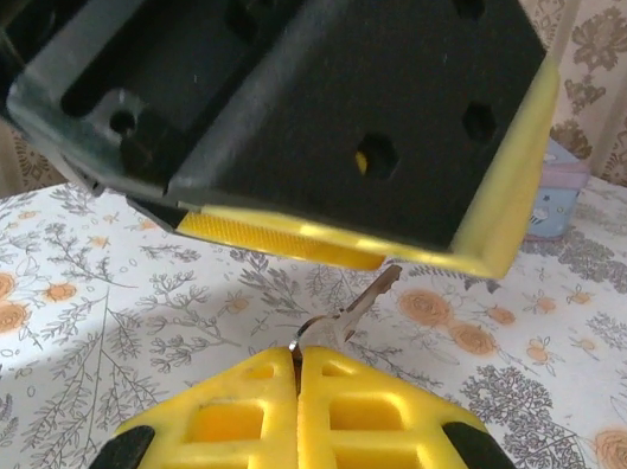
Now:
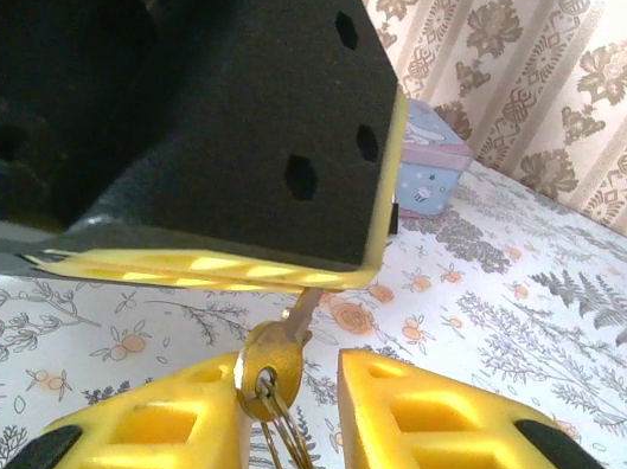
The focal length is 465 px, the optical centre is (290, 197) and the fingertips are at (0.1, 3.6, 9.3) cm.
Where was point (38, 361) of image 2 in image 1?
[193, 374]
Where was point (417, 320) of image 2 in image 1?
[543, 341]
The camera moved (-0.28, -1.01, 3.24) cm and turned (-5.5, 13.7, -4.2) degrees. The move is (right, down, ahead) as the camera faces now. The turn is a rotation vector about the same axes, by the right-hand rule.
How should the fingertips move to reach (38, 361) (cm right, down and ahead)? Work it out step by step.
In image 1: (193, 374)
Lens distortion: small
Corrected for the turn = (193, 374) rotated by (5.5, -13.7, 4.2) degrees = (61, 325)
Shift in y = 325 - 361 = -36 px
Pixels from centre = 325 - 197 = 128 px
Depth = (focal length × move down - pixels from centre × move ahead) / shift = (465 × (-1.01) - 128 × 3.24) / (-36) = (-469.65 - 414.72) / (-36) = -884.37 / (-36) = 24.6 cm
Right of the camera ≈ -13.5 cm
Down from the camera ≈ 8.8 cm
From the fingertips = (right, down, depth) - fingertips = (-13.5, 8.8, 24.6) - (0.1, 3.6, 9.3) = (-13.6, 5.2, 15.3) cm
Is that point where the fingertips would close? no
